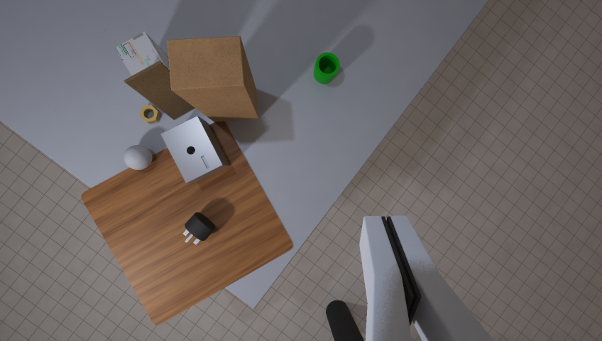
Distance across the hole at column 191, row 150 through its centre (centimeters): 1.2
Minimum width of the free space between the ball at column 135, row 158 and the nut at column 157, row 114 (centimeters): 3.8
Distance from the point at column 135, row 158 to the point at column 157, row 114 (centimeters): 8.0
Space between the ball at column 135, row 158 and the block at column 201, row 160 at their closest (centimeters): 3.8
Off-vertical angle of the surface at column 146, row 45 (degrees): 89
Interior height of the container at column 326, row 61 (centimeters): 3.8
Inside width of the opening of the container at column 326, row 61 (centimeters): 2.9
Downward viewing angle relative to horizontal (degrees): 86
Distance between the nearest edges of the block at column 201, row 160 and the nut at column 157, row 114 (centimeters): 3.7
